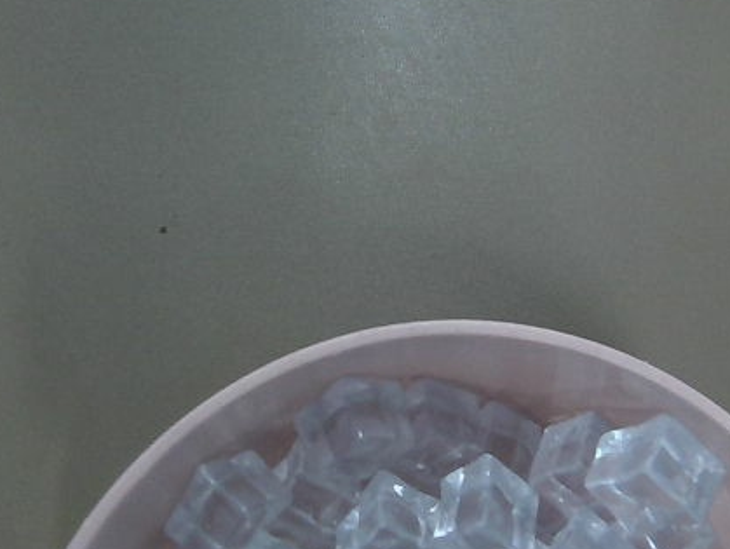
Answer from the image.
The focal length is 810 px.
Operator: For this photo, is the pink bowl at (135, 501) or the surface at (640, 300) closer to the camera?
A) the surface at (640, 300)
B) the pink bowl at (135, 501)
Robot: B
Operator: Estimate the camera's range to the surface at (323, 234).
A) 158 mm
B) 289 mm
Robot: B
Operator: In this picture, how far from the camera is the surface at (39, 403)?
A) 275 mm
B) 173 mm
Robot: A
